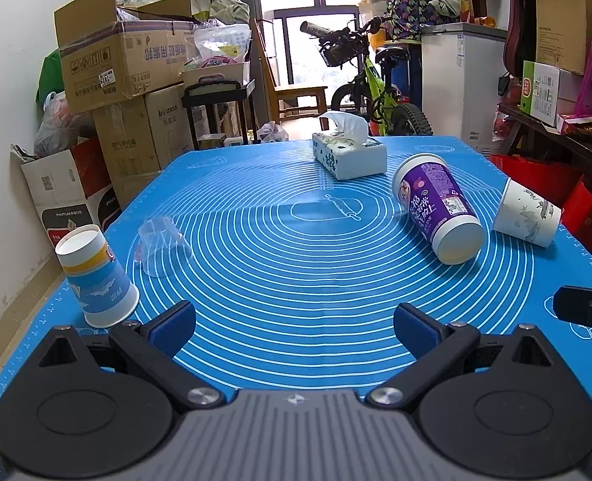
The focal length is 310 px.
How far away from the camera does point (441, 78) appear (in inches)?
53.89

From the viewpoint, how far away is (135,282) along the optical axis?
30.6 cm

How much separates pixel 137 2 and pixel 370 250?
1.729 meters

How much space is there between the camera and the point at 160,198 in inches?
19.29

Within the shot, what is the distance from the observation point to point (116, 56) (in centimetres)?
60.5

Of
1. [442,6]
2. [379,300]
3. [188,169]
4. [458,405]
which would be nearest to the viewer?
[458,405]

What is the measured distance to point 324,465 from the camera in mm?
41

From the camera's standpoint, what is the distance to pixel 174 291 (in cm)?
29.1

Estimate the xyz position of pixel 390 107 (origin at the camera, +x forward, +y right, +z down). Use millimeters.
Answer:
(977, 328, -458)

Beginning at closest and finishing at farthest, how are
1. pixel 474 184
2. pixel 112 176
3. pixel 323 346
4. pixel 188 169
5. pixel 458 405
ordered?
1. pixel 458 405
2. pixel 323 346
3. pixel 474 184
4. pixel 188 169
5. pixel 112 176

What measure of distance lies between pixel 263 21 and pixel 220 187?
2091 millimetres

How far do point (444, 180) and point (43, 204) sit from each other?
4.233ft

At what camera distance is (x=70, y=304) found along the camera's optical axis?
277mm

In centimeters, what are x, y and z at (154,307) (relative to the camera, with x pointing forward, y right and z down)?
(27.3, -13.5, 6.5)

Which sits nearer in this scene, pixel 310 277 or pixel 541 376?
pixel 541 376

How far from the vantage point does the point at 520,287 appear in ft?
0.789

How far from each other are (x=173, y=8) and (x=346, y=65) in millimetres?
1999

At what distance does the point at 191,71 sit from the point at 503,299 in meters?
0.928

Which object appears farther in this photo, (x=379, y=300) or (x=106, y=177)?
(x=106, y=177)

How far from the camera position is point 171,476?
3.7cm

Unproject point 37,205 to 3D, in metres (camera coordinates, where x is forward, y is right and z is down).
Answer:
(0.919, -1.025, -0.126)

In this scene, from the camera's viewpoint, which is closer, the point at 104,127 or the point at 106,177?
the point at 104,127

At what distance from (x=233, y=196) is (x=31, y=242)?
1.083 meters
